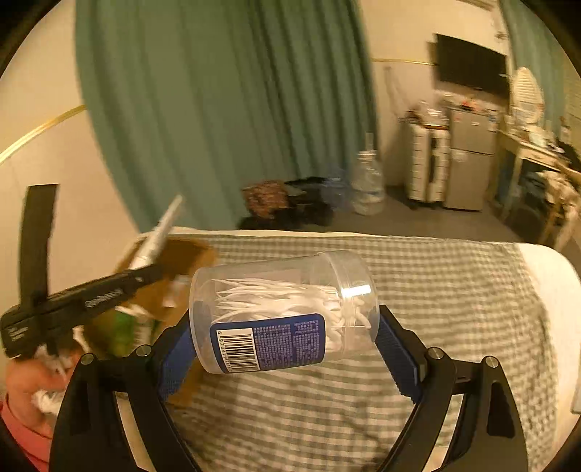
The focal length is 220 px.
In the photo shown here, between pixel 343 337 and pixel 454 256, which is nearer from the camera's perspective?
pixel 343 337

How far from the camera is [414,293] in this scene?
0.37m

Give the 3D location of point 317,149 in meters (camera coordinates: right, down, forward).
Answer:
(0.229, -0.855, 1.933)

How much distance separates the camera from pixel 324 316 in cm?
9.5

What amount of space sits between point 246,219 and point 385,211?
3.379ft

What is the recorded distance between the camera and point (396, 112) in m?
1.44

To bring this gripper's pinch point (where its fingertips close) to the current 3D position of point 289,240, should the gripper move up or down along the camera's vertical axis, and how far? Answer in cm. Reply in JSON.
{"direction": "up", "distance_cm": 3.9}

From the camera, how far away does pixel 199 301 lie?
0.316 feet

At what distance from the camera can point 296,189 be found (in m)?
1.95

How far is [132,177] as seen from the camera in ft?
2.34

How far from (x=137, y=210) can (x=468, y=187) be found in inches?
80.83

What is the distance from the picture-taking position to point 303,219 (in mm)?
1560

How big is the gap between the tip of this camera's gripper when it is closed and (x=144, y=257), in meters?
0.21

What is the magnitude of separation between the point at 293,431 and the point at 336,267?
0.30 meters

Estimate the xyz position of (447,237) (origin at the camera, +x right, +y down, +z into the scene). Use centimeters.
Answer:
(105.1, -2.7, 124.5)

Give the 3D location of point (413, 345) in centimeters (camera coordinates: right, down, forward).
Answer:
(5.0, 4.3, 7.5)

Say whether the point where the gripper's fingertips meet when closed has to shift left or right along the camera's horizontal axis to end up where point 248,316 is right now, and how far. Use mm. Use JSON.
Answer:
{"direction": "left", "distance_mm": 21}

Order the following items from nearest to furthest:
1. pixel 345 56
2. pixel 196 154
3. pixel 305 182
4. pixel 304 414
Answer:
pixel 304 414 → pixel 196 154 → pixel 345 56 → pixel 305 182

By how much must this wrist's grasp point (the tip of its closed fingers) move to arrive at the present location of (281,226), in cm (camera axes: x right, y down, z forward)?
(-7.9, -14.7, 140.6)

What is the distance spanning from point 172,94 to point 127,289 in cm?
105.3

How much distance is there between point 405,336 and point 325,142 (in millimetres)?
2035

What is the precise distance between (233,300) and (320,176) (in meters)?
2.14

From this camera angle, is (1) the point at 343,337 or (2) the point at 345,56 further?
(2) the point at 345,56

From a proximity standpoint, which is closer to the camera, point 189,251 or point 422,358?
point 422,358

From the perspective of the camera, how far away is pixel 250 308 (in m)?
0.10

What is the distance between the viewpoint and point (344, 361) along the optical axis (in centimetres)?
31.5

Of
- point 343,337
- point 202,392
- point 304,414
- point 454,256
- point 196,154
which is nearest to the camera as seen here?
point 343,337
